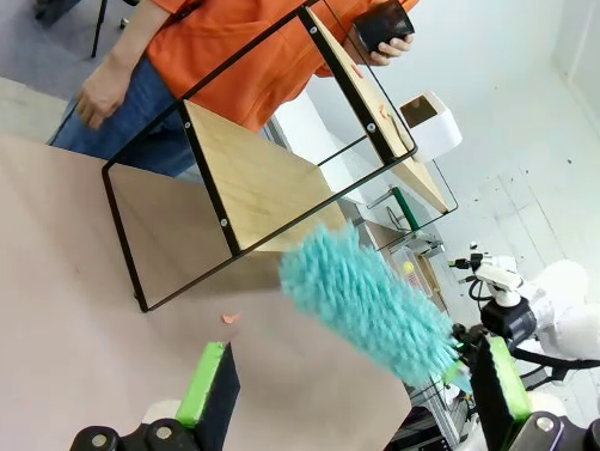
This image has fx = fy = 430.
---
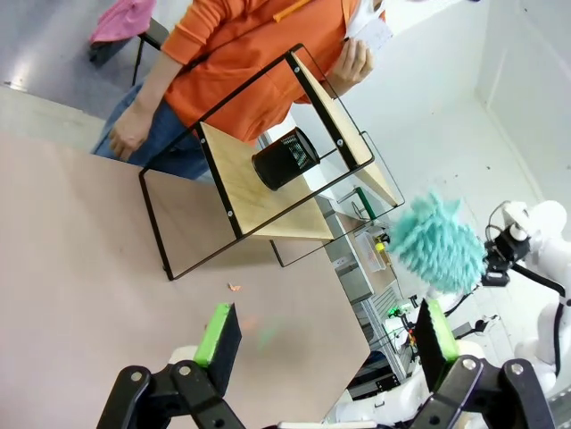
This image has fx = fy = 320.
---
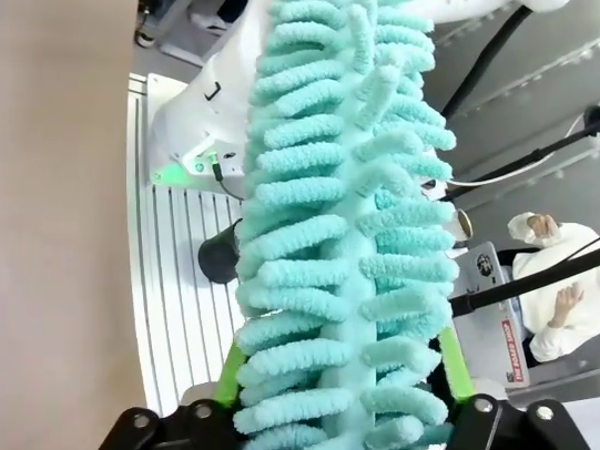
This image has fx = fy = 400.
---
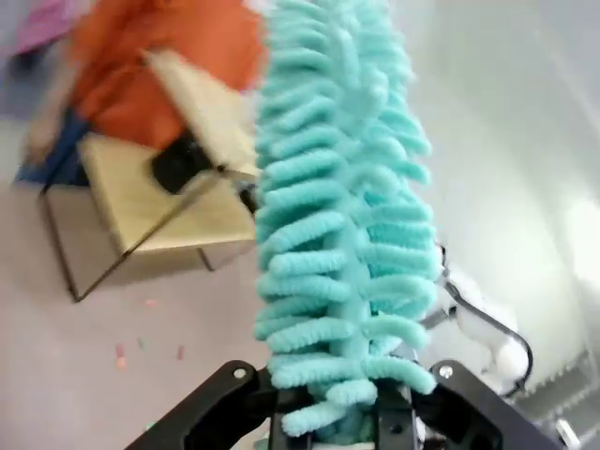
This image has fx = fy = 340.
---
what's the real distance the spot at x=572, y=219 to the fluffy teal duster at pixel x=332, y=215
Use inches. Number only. 114.0
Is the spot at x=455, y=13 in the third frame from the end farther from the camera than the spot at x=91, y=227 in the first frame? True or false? True.
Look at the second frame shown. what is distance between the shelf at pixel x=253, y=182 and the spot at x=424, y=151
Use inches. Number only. 110.5
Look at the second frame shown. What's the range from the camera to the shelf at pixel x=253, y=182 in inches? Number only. 21.2
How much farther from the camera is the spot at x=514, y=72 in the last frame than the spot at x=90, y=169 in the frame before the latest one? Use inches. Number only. 62.7
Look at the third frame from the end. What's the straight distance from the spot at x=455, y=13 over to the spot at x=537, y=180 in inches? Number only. 68.2
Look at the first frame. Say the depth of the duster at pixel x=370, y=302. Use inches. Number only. 19.9
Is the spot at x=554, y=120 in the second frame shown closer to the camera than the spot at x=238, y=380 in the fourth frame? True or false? False.
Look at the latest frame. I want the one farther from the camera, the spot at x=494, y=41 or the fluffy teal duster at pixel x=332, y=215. spot at x=494, y=41
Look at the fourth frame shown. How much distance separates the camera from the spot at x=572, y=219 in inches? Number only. 81.2
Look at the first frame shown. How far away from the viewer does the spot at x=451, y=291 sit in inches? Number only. 105.3
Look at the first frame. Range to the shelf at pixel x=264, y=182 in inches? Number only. 21.9
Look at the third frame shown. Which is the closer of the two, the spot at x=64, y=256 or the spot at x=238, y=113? spot at x=64, y=256
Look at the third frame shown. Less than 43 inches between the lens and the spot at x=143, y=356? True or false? True.
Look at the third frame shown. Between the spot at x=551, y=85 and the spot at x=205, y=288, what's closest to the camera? spot at x=205, y=288
